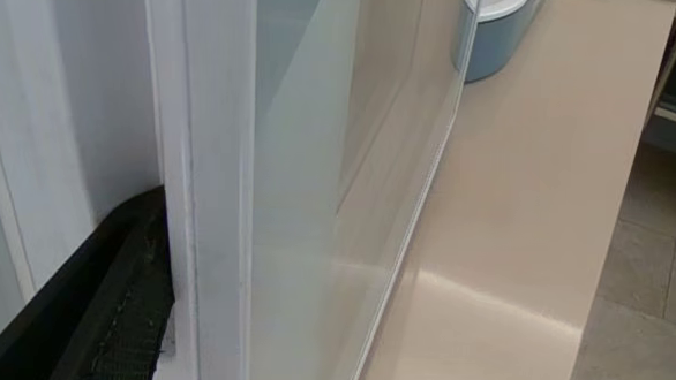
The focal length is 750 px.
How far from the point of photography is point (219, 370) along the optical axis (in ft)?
0.421

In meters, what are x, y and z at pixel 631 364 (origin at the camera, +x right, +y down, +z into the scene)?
(0.646, 0.382, 1.577)

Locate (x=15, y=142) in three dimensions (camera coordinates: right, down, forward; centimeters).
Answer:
(-4.6, -0.7, 11.2)

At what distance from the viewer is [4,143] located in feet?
0.370

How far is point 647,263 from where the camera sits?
184.7 cm

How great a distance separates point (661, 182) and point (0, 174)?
224.0cm

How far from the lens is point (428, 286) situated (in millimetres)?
417

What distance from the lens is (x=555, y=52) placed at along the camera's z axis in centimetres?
66.3

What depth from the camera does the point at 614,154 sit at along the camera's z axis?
0.542 metres

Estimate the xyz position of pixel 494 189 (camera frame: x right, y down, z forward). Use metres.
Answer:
(0.105, -0.001, 0.494)

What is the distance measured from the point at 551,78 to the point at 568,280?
245 mm

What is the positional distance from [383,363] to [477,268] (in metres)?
0.094

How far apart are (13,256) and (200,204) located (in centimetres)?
3.7

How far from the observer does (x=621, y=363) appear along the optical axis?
157.9 cm

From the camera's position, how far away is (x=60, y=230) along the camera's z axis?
11.7 centimetres

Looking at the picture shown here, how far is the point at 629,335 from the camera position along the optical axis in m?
1.642
